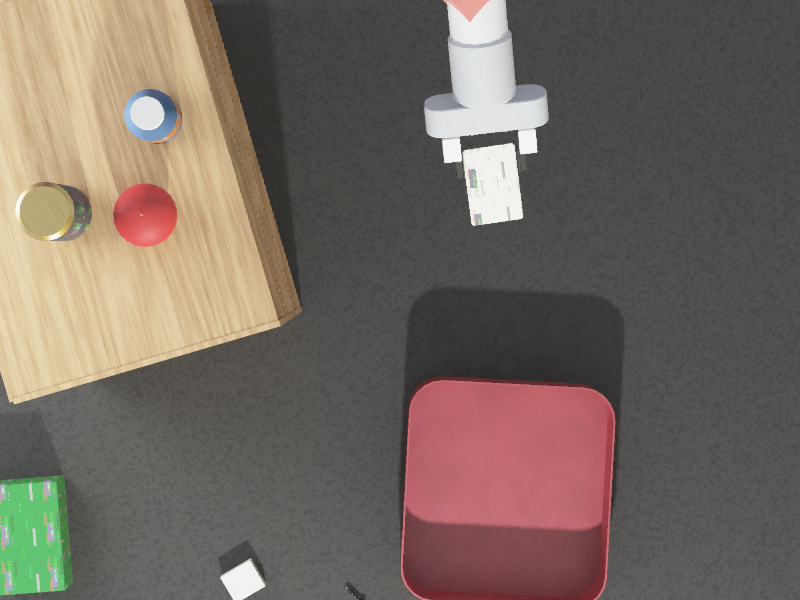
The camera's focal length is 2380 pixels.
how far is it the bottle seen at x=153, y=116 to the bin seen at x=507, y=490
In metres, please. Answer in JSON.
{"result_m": 0.83}
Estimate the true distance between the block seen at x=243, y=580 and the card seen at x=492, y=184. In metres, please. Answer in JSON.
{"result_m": 0.63}
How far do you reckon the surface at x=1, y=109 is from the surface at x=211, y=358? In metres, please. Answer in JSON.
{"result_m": 0.61}
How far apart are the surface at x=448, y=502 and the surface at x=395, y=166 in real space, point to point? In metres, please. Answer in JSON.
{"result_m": 0.40}
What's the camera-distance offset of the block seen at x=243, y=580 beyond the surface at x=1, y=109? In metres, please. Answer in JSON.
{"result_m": 0.52}
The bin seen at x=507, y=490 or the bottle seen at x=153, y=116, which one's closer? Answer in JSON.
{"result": "bottle"}
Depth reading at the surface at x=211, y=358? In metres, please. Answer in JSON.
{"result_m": 2.81}
